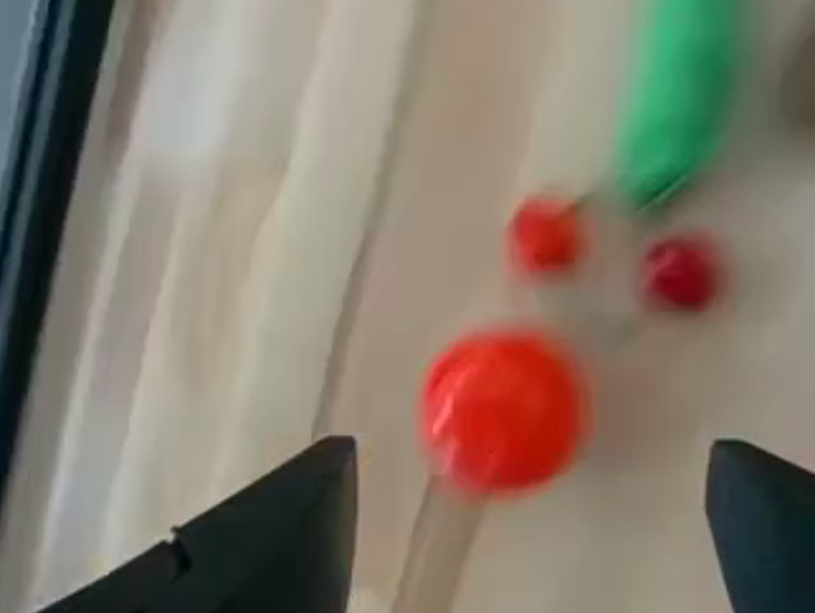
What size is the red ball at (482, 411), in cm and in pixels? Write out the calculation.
Actual span ≈ 5.1 cm
Edges: (421, 411), (585, 411)
Apparent span = 585 - 421 = 164 px
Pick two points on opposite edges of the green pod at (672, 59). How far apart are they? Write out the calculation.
Actual span ≈ 3.1 cm
Edges: (635, 52), (740, 73)
Apparent span = sqrt((740 - 635)^2 + (73 - 52)^2) = 107 px
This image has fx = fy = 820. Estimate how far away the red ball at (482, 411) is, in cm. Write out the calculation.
Distance from the camera = focal length * actual span / apparent span = 820 * 5.1 / 164 = 25.5 cm
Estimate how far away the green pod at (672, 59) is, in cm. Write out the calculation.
Distance from the camera = focal length * actual span / apparent span = 820 * 3.1 / 107 = 23.8 cm
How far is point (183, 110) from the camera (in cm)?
32.0
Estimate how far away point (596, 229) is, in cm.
27.5
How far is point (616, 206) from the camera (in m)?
0.273
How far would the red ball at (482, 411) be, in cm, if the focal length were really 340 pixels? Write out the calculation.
Distance from the camera = focal length * actual span / apparent span = 340 * 5.1 / 164 = 10.6 cm
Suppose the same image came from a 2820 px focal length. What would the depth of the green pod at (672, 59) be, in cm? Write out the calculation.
Distance from the camera = focal length * actual span / apparent span = 2820 * 3.1 / 107 = 81.7 cm
